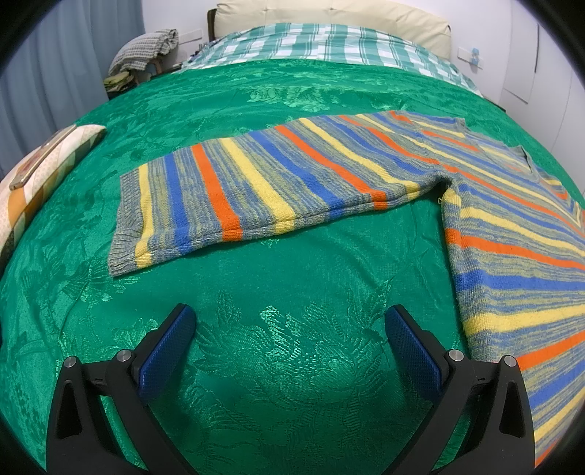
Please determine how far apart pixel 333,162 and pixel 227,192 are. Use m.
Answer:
It's about 0.073 metres.
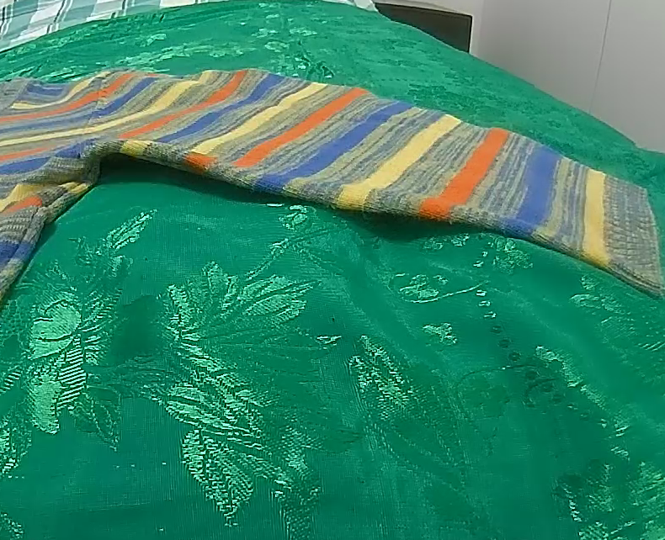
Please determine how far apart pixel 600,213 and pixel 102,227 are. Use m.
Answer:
It's about 0.194 metres.
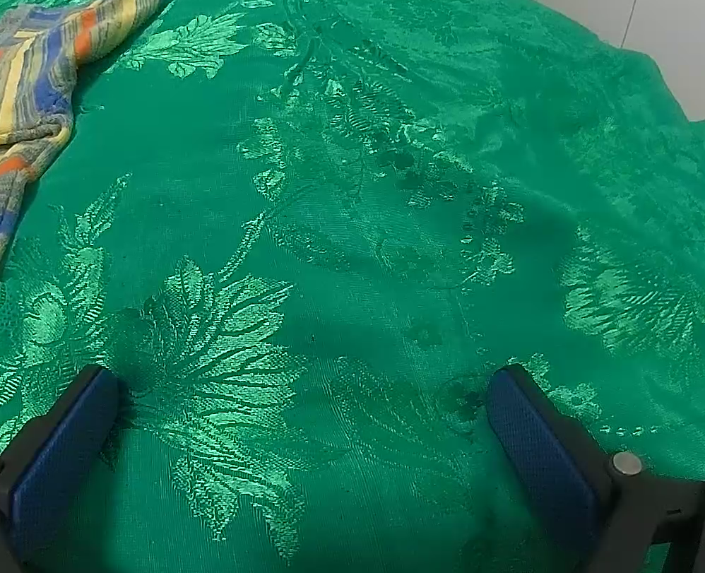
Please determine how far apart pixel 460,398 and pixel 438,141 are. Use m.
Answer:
It's about 0.090 metres.
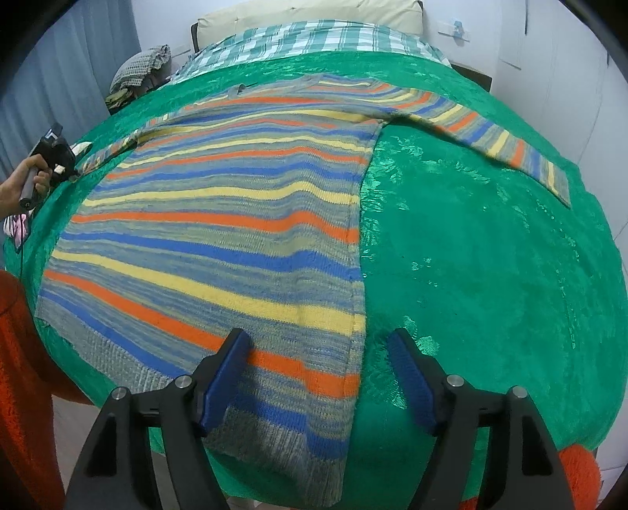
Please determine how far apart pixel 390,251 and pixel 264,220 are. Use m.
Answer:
It's about 0.080 metres.
